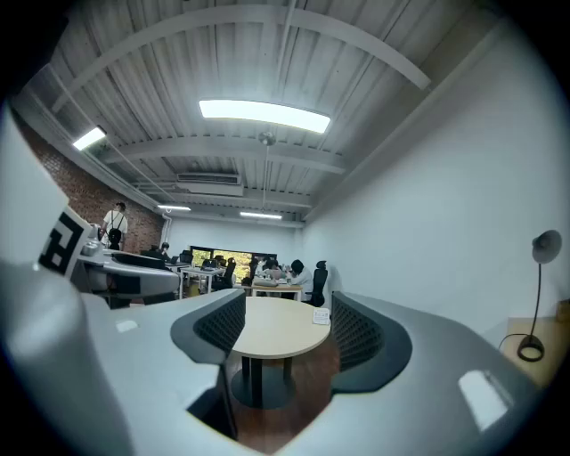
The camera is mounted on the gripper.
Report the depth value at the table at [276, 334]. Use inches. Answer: 26.0in
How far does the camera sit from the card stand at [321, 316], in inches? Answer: 32.0in
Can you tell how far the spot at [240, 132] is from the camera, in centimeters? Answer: 170.1cm
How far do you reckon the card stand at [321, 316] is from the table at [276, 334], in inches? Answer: 13.1in
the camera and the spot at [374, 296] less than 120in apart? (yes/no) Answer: Yes
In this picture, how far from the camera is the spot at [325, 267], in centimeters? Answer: 252.9cm
